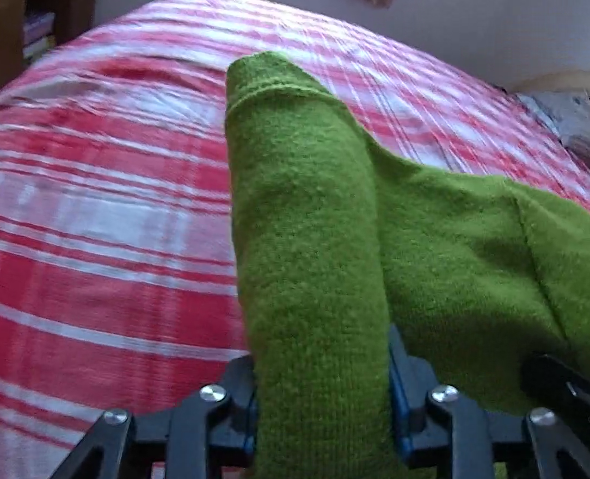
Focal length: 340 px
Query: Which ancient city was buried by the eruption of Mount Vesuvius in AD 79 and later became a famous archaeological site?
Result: Pompeii was buried by the eruption, as was nearby Herculaneum.
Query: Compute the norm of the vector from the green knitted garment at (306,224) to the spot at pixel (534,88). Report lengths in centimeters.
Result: 211 centimetres.
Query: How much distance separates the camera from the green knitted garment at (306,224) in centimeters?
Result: 10 centimetres.
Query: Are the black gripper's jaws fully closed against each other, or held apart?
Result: Held apart
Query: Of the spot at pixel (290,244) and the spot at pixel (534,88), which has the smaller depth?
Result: The spot at pixel (290,244).
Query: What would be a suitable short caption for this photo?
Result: Green fabric at a robot gripper
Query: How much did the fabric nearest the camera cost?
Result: Can't tell from the photo
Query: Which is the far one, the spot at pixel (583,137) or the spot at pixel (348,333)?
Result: The spot at pixel (583,137).
